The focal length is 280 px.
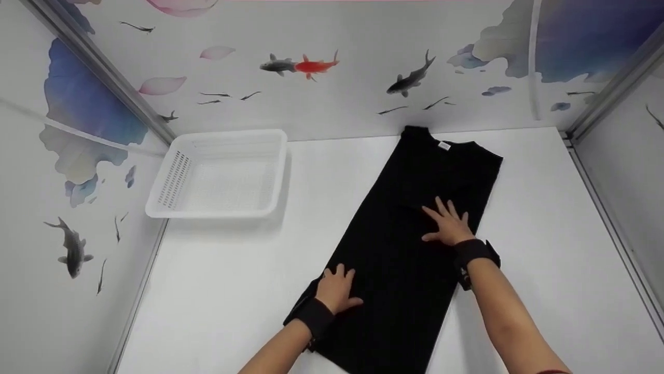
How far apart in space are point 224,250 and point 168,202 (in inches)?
8.22

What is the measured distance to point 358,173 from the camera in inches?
30.73

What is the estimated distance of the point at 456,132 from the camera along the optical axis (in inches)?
31.96

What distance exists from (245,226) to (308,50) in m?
0.479

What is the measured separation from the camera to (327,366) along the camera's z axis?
56.6cm

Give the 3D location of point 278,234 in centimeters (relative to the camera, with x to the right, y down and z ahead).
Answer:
(-13.0, 12.7, 72.7)

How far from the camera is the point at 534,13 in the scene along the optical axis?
0.538 m

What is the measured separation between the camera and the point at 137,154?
0.765 metres

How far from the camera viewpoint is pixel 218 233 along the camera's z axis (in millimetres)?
757

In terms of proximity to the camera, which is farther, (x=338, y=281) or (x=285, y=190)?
(x=285, y=190)

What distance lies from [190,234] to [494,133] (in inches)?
35.95

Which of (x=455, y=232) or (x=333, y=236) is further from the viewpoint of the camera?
(x=333, y=236)

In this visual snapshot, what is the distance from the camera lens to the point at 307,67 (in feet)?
2.159

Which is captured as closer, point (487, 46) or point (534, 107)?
point (487, 46)

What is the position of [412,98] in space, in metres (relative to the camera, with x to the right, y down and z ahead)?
(0.228, -0.232, 0.730)

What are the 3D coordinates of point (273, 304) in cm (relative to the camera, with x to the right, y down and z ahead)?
(-12.3, 27.1, 63.1)

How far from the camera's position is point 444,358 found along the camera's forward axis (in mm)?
541

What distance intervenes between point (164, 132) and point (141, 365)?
1.994 feet

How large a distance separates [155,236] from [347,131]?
652 millimetres

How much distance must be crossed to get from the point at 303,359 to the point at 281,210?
14.08 inches

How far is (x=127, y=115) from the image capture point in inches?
29.20
